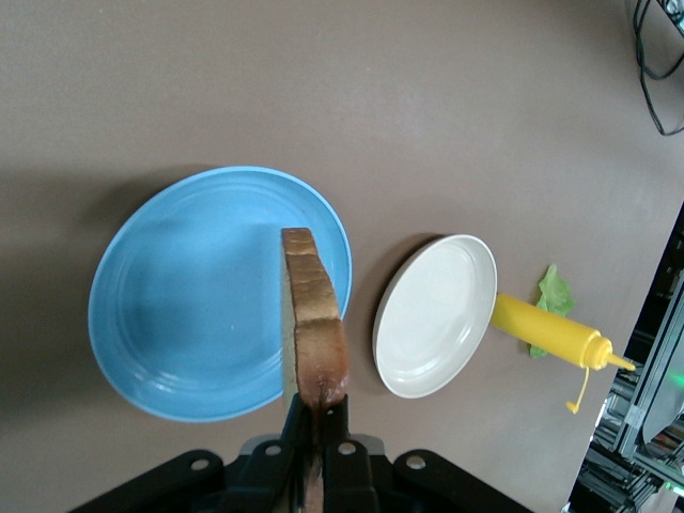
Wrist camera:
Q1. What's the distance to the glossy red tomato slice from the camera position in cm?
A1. not in the image

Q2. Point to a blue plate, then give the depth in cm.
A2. (172, 310), 30.2 centimetres

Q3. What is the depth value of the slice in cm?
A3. approx. 15.4 centimetres

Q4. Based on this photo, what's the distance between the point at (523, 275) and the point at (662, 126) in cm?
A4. approx. 46.7 centimetres

